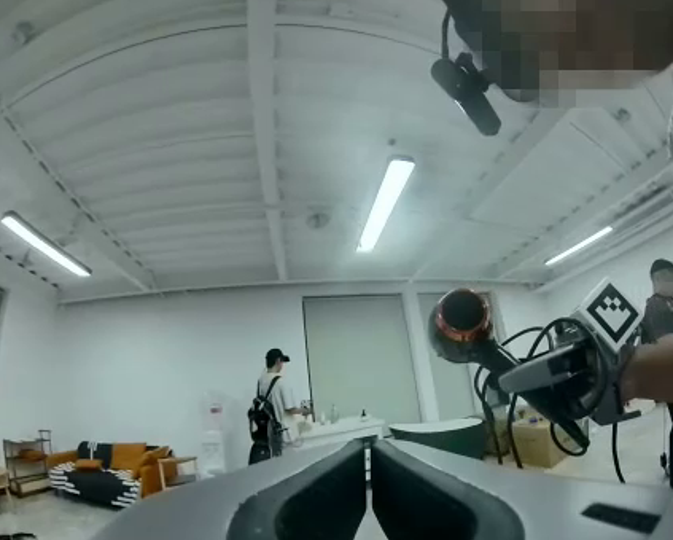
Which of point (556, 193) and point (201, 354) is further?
point (201, 354)

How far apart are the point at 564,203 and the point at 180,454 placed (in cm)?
563.9

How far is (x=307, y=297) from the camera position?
341.4cm

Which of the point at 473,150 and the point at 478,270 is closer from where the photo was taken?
the point at 473,150

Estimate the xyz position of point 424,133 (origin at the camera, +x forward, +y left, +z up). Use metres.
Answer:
(1.659, -0.612, 1.044)

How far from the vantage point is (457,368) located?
3.23m

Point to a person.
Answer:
(277, 399)

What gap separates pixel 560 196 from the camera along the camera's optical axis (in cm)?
209.9

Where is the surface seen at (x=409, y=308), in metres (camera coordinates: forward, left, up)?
(3.563, -1.131, -0.573)

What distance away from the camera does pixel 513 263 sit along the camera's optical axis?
11.156ft

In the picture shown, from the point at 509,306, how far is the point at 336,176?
399.4 cm

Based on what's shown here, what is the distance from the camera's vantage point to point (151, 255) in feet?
8.62

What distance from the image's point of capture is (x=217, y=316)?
3.06 metres

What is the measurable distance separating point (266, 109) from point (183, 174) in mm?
911

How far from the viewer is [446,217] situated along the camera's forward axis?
252.4cm

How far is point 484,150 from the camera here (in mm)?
1752

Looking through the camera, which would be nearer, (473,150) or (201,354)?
(473,150)

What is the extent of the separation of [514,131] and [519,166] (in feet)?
0.97

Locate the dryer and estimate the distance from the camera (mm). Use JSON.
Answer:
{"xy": [465, 325], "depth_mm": 240}
